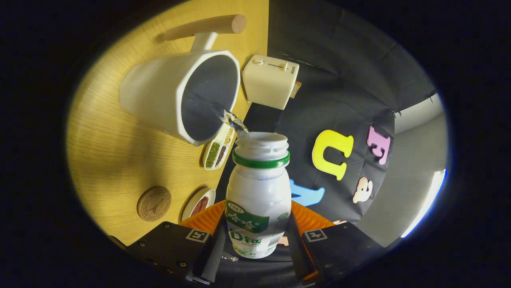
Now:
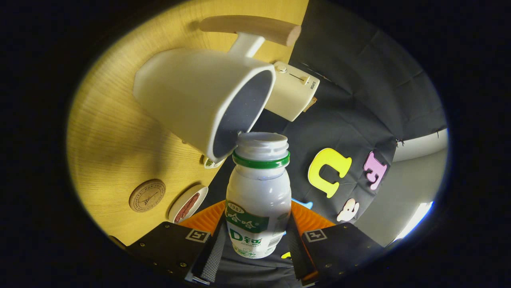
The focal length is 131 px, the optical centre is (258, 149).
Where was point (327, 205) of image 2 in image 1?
[339, 188]
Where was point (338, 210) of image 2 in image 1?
[352, 191]
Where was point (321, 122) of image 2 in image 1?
[313, 106]
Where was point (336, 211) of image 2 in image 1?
[350, 193]
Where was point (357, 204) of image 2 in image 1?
[369, 182]
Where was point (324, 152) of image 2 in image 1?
[324, 134]
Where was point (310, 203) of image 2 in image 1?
[322, 189]
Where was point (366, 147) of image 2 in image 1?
[364, 122]
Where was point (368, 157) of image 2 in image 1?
[369, 132]
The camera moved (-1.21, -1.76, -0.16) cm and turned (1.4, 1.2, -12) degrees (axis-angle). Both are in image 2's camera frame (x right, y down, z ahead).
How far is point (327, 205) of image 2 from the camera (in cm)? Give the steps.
Same point in image 1: (339, 188)
Lens distortion: too large to triangulate
Estimated depth ≈ 73.8 cm
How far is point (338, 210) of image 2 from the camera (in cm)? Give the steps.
Same point in image 1: (352, 191)
Lens distortion: too large to triangulate
Estimated depth ≈ 74.6 cm
